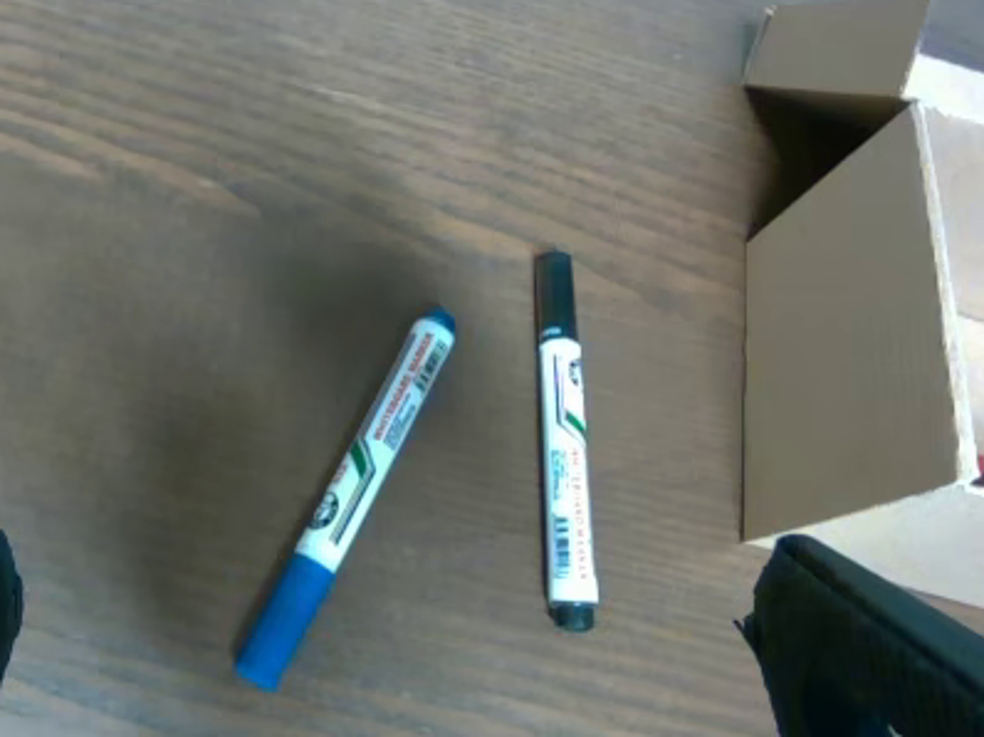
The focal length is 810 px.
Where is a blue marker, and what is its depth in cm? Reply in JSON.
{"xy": [302, 589], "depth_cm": 24.8}
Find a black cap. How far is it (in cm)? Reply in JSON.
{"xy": [555, 265], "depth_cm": 32.0}
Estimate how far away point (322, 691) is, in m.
0.249
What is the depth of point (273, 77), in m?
0.349
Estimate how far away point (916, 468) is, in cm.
22.5
